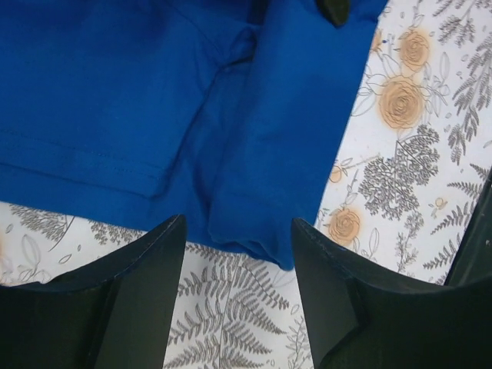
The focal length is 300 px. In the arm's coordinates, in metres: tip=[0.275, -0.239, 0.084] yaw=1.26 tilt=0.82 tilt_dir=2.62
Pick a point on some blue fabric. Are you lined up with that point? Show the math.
Blue fabric: at (141, 118)
Spot straight below the gripper: (229, 216)
Gap right in the image ≈ -0.049 m
Gap up in the image ≈ 0.057 m
Image right, in the arm's axes = (cos(yaw), sin(yaw)) = (cos(1.26), sin(1.26)) = (0.306, 0.952)
Image up, in the arm's axes = (-sin(yaw), cos(yaw)) = (-0.952, 0.306)
Move = gap right × image right + gap up × image up = -0.049 × (0.306, 0.952) + 0.057 × (-0.952, 0.306) = (-0.069, -0.029) m
Goal = tip + move = (0.275, -0.239) + (-0.069, -0.029) = (0.206, -0.268) m
Length of the move = √((-0.069)² + (-0.029)²) = 0.075 m
Lined up (within 0.02 m)? 0.075 ≥ 0.02, so no
